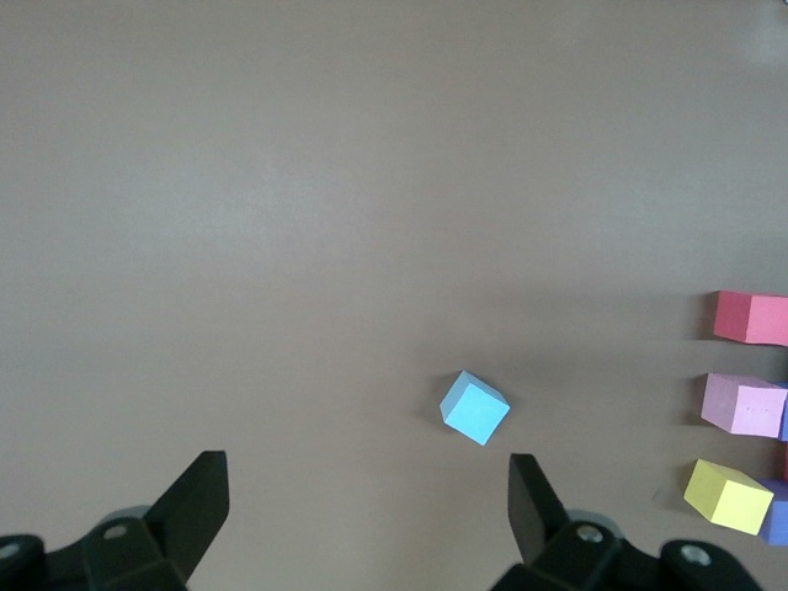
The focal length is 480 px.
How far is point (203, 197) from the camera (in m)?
0.622
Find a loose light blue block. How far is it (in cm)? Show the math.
Position in the image: (475, 408)
Edge pixels: (448, 392), (498, 424)
Apparent size = √((498 − 448)² + (424 − 392)²) = 59 px
Physical size ≈ 7.5 cm
Distance = focal length × physical size / apparent size = 480 × 7.5 / 59 = 61.0 cm
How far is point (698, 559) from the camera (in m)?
0.093
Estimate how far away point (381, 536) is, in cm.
67.2
